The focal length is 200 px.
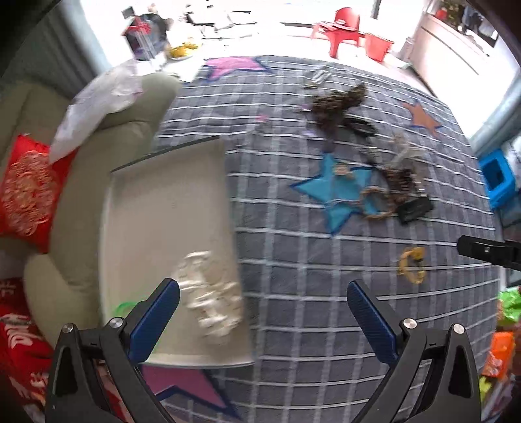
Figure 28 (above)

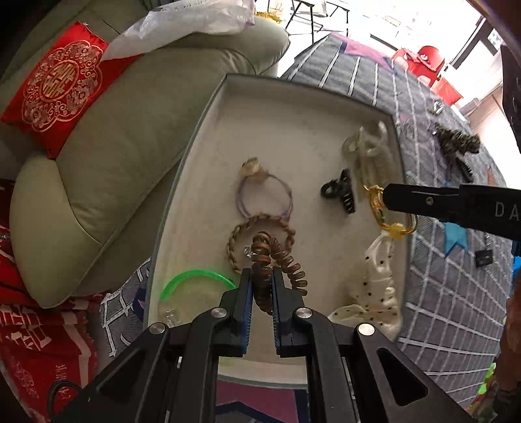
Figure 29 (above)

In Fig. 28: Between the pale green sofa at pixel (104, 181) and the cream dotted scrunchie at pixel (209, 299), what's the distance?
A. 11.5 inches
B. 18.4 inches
B.
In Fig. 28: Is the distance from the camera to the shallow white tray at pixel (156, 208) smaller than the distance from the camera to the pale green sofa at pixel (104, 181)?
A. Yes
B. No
A.
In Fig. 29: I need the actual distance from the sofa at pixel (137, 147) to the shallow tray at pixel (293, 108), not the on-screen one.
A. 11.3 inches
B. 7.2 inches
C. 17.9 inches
A.
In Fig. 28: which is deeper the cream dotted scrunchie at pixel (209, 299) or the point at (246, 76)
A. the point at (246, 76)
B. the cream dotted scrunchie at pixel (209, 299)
A.
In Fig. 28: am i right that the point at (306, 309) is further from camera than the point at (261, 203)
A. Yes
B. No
B.
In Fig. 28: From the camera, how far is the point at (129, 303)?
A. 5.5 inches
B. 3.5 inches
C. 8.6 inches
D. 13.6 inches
C.
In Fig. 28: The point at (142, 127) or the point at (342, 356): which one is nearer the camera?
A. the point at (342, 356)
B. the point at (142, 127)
A.
